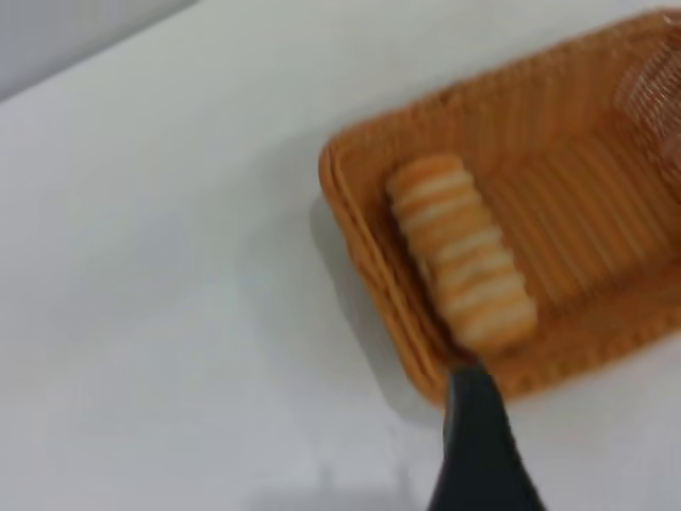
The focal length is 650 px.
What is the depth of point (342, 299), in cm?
48.1
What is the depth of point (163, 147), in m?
0.519
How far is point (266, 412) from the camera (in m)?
0.452
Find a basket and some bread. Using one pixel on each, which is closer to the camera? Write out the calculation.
Basket: at (566, 133), depth ≈ 52.3 cm
Bread: at (474, 282), depth ≈ 43.0 cm
Comparison: 43.0 < 52.3
Answer: bread
